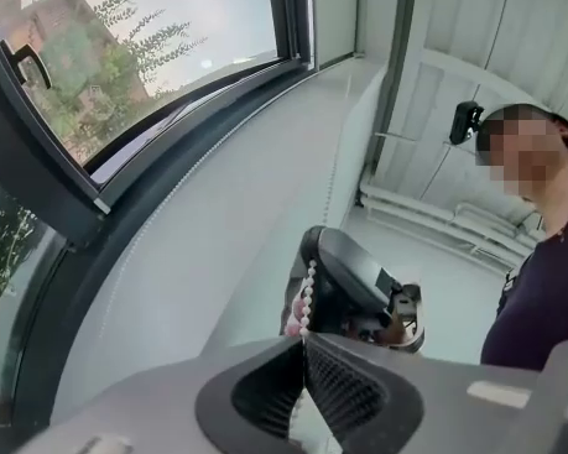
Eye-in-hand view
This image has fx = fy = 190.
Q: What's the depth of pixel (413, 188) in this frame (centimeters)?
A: 177.3
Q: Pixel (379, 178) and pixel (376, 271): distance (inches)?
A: 75.5
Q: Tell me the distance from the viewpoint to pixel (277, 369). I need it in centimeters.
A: 7.4
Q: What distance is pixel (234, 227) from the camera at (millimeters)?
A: 258
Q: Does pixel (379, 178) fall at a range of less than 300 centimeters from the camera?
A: yes
